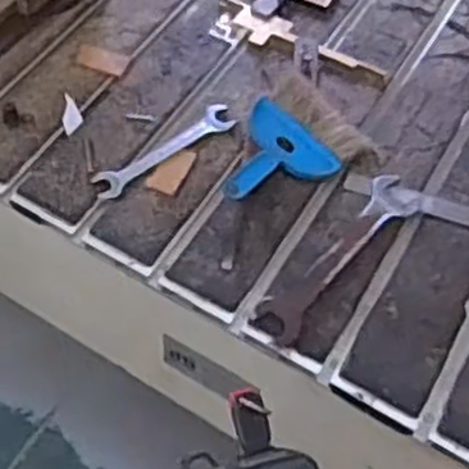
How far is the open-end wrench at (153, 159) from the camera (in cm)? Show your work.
Edges: (99, 190), (230, 112)
Physical size parallel to the image plane ≈ 17.8 cm
Size in pixels = √((230 - 99)² + (190 - 112)²) = 152 px
Focal length ≈ 870 px
Depth = focal length · physical size / size in pixels = 870 · 17.8 / 152 = 101.9 cm
